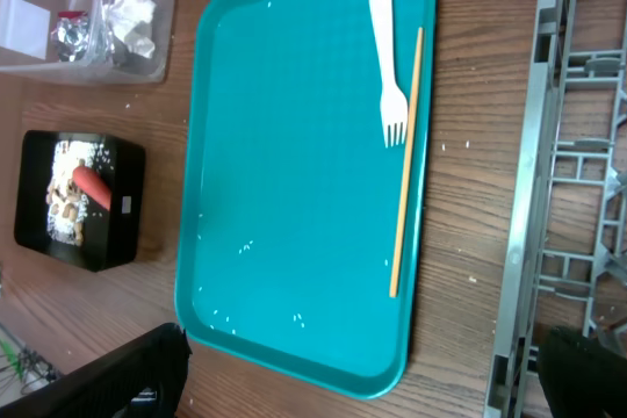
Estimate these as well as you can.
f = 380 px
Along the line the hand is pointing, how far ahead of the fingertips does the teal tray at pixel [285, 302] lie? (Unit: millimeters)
roughly 245 mm

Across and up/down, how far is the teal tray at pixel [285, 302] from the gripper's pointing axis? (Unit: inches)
3.2 in to the left, 7.2 in down

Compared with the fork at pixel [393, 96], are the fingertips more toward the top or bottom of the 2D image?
bottom

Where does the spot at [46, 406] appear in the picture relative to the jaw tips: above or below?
below

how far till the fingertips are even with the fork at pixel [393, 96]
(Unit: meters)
roughly 0.276 m

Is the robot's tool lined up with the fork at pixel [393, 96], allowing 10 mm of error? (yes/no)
no

